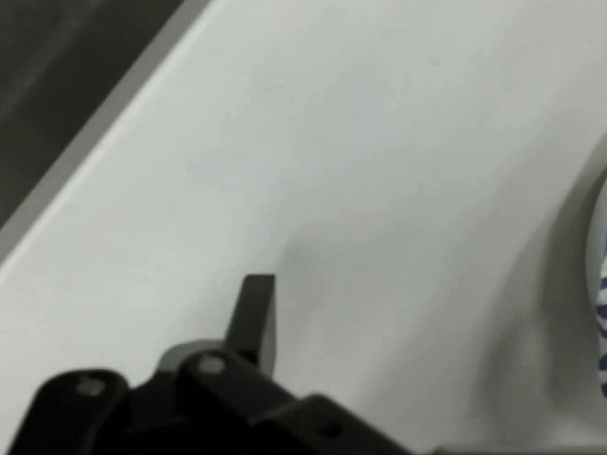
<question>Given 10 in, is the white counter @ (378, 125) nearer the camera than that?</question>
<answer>yes</answer>
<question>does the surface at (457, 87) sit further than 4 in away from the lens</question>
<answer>yes</answer>
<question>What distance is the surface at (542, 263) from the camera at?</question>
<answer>9 in</answer>
